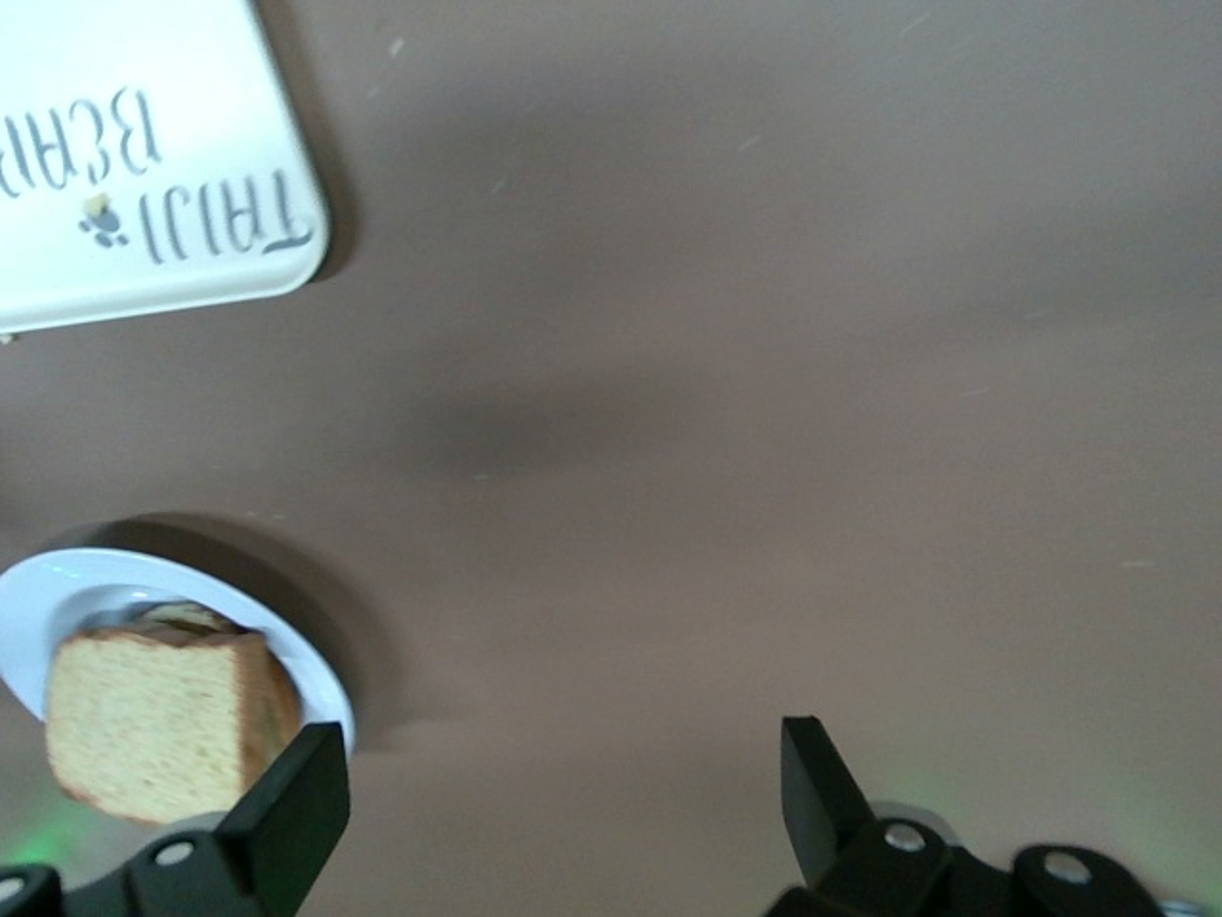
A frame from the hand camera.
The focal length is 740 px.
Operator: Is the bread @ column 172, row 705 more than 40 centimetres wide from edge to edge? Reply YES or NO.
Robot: NO
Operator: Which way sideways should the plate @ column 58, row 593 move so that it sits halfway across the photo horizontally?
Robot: Right
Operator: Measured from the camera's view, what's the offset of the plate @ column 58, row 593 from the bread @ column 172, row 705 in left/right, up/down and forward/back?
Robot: Left 6.7 centimetres, up 6.2 centimetres, forward 0.4 centimetres
